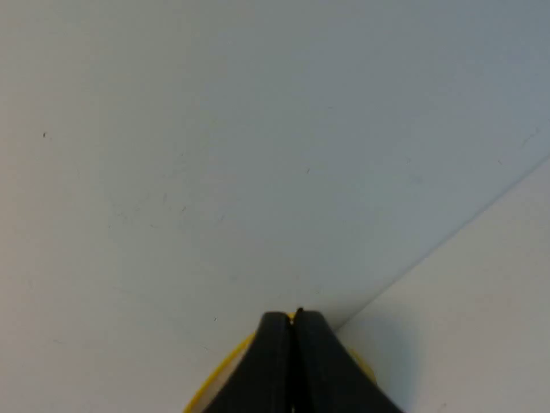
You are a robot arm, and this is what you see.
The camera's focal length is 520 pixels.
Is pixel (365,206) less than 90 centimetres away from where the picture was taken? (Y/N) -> Y
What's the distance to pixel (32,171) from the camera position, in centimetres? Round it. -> Around 58 centimetres.
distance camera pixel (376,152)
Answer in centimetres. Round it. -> Roughly 55 centimetres.
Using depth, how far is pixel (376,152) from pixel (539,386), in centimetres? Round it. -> About 28 centimetres.
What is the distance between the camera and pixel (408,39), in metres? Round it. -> 0.51 metres.
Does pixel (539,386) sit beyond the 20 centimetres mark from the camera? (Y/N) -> Y
